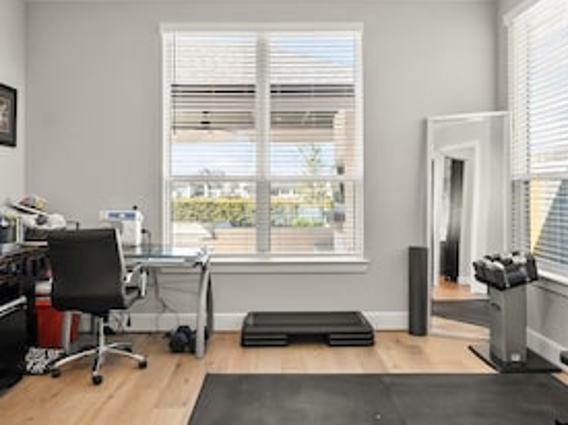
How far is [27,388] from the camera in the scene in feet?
12.0

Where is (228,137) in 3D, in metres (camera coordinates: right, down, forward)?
(-0.50, -0.68, 5.01)

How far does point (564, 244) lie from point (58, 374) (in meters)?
3.61

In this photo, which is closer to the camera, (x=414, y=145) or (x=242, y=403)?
(x=242, y=403)

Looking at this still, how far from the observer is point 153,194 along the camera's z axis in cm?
496

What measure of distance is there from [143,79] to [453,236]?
302 centimetres

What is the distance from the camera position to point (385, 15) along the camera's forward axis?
16.1 feet

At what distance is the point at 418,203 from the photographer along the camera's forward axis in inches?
196

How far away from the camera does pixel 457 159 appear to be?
477 centimetres

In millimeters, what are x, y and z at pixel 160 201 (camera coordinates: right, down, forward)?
(-1099, -108, 4951)

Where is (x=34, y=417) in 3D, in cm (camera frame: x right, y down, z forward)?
(-141, 115, 321)

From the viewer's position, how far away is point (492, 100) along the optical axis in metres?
4.96

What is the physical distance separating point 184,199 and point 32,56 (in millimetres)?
1837

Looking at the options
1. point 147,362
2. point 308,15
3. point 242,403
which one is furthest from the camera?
point 308,15

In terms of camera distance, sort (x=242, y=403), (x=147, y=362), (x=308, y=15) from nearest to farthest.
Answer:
(x=242, y=403) < (x=147, y=362) < (x=308, y=15)

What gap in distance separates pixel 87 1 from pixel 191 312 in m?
2.90

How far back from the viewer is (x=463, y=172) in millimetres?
4732

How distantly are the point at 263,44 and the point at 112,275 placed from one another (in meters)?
2.46

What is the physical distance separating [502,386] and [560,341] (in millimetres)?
639

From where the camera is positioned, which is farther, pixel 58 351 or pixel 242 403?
pixel 58 351

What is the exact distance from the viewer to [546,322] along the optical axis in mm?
4118

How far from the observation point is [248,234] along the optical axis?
16.6 ft
